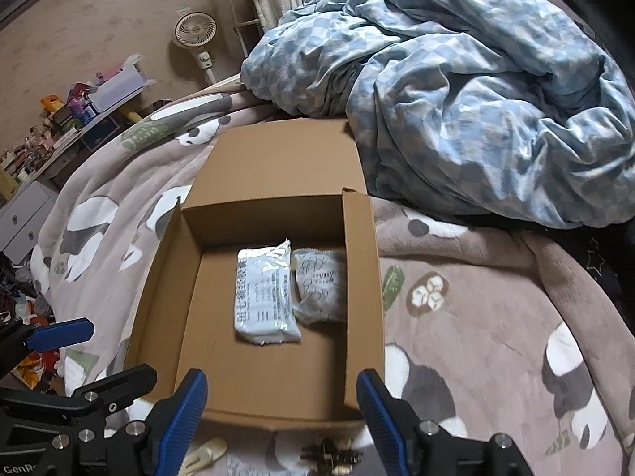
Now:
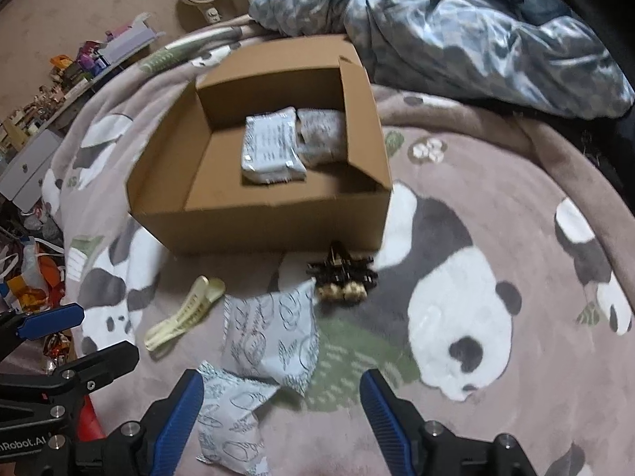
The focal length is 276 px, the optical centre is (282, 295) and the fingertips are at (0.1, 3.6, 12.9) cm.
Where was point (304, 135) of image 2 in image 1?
[300, 288]
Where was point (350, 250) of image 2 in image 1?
[339, 442]
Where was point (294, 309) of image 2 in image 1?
out of view
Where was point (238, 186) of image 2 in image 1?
[231, 341]
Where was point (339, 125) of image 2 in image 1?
[338, 287]
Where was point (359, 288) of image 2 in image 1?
[345, 470]
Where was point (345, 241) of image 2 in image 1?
[335, 434]
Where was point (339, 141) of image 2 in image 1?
[337, 308]
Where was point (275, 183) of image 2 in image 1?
[269, 344]
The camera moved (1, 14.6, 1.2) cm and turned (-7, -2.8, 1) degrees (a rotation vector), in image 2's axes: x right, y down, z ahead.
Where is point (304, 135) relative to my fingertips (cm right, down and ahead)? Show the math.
In image 1: (300, 288)
Lens distortion: too large to triangulate
Depth ≈ 27.1 cm
Right of the camera ≈ 2.5 cm
Down from the camera ≈ -17.9 cm
From the fingertips = (right, down, depth) − fingertips = (2.5, -17.9, 27.1) − (0.1, 3.6, 12.9) = (2.4, -21.5, 14.2) cm
Would closing now pinch that exact spot? no
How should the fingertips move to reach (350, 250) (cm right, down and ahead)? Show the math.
In image 1: (339, 442)
Lens distortion: too large to triangulate
Depth ≈ 25.5 cm
Right of the camera ≈ 6.5 cm
Down from the camera ≈ -4.2 cm
From the fingertips = (right, down, depth) − fingertips = (6.5, -4.2, 25.5) − (0.1, 3.6, 12.9) = (6.4, -7.8, 12.6) cm
Would closing now pinch that exact spot? no
